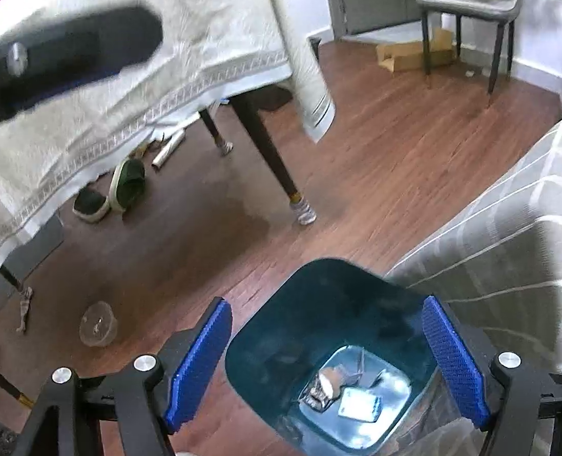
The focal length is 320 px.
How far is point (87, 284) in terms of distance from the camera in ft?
3.051

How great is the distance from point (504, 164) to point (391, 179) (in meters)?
0.392

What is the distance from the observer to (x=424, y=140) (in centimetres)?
96.8

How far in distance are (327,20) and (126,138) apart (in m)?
2.085

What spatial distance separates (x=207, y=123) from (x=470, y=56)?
1396 mm

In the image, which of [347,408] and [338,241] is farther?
[338,241]

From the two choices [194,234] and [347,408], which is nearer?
[347,408]

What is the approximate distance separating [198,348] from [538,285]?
0.150 m

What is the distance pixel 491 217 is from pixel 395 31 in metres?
2.329

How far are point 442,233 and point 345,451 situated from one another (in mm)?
456

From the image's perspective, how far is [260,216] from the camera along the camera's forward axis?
0.926 metres

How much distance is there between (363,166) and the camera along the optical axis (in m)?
0.958

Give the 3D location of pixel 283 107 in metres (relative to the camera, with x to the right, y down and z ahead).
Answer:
(-0.001, -0.548, 1.363)

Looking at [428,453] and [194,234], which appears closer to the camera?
[428,453]

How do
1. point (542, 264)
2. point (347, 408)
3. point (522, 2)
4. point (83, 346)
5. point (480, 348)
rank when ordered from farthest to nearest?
point (522, 2) > point (83, 346) > point (347, 408) > point (542, 264) > point (480, 348)

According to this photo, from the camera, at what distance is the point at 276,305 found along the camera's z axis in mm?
416

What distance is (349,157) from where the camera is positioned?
100.2 centimetres

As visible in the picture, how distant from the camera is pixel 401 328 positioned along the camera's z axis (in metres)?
0.436

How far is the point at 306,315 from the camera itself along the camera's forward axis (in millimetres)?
481

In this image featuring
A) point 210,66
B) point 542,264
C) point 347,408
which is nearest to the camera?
point 542,264

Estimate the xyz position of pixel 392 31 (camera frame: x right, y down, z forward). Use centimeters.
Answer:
(77.9, -145.6, 188.4)

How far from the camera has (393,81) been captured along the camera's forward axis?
131.4cm

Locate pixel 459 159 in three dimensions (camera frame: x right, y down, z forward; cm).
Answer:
(56.6, -21.9, 87.1)
